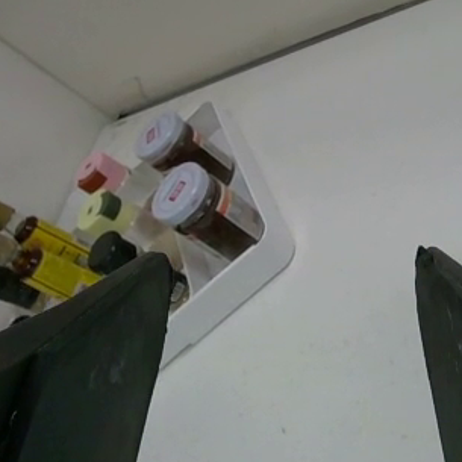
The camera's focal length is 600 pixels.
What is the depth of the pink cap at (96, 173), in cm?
67.1
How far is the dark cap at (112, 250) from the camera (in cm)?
51.8
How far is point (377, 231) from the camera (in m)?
0.499
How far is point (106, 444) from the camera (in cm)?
10.2
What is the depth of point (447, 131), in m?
0.514
